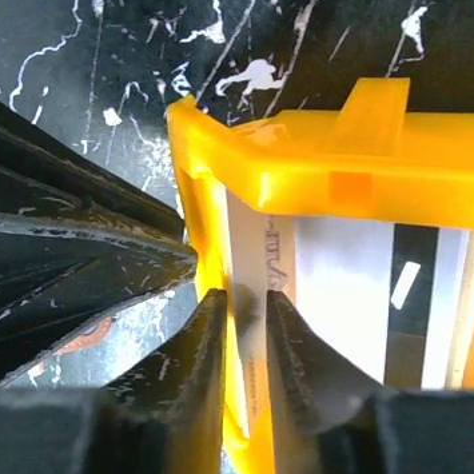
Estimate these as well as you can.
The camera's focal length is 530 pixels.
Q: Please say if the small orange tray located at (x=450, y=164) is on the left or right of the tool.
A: right
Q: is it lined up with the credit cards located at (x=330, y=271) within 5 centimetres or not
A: yes
